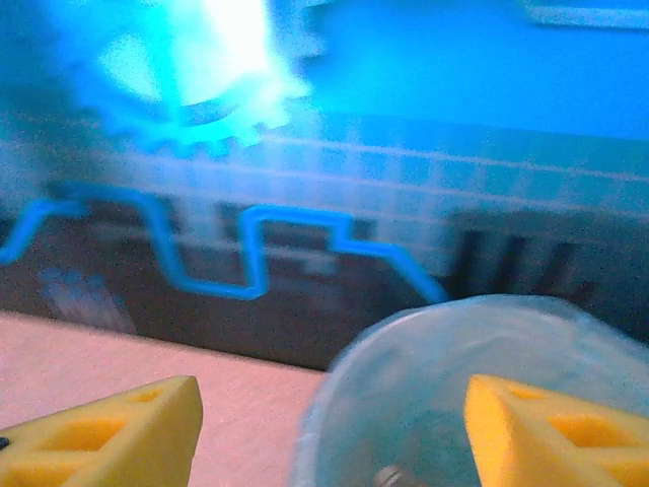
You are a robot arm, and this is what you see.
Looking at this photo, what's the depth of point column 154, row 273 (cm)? 53.0 cm
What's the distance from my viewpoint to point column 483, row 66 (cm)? 29.2 cm
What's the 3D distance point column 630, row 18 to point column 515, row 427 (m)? 0.307 m
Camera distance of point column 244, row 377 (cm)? 59.0 cm
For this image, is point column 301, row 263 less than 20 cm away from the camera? No
